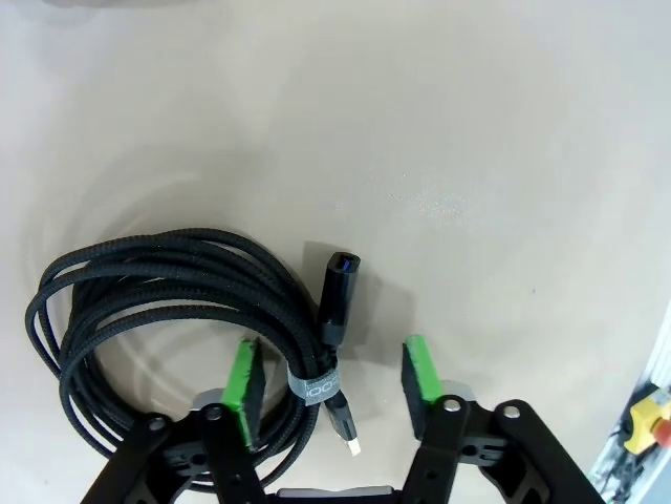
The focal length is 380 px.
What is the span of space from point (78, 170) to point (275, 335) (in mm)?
98

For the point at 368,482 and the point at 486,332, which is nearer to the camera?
the point at 486,332

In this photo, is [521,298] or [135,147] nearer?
[135,147]

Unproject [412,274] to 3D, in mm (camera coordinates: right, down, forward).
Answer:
(31, 6, 147)

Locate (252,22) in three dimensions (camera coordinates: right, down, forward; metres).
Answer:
(-0.028, -0.079, 0.109)

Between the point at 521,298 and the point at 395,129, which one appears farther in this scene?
the point at 521,298

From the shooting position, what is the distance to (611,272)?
0.522 ft

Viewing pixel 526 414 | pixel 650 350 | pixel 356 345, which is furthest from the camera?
pixel 650 350

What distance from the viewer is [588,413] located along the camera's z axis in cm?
19.7

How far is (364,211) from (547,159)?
8.1 centimetres

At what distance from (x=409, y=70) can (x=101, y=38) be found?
113 millimetres

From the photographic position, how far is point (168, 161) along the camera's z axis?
0.122 meters

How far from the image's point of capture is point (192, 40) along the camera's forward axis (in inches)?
4.28

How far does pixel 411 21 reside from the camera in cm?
11.4

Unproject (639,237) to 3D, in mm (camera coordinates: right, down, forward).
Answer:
(161, -11, 154)

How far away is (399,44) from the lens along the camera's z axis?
11.6 cm

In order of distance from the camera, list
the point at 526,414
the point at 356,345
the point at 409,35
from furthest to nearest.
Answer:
the point at 356,345 → the point at 409,35 → the point at 526,414

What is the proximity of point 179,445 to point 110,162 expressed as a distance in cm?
10.0

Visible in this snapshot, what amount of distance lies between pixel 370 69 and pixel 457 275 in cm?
8.6

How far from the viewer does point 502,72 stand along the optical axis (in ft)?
0.401

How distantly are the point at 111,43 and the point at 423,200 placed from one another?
0.425ft

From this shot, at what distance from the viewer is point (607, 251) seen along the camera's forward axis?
0.154m

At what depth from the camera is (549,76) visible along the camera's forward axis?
0.405 feet
